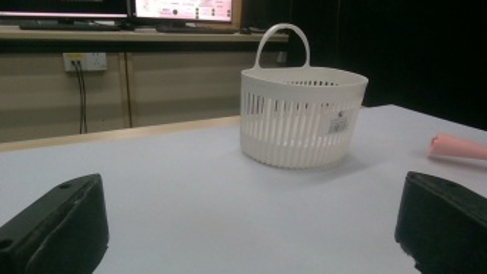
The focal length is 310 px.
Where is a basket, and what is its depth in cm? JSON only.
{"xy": [300, 102], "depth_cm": 32.6}
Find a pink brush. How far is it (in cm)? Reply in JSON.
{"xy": [447, 146], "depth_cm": 39.4}
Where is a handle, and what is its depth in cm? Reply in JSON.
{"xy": [283, 26], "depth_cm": 39.3}
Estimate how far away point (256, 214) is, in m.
0.282
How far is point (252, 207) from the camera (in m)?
0.292
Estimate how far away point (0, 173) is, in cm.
32.6
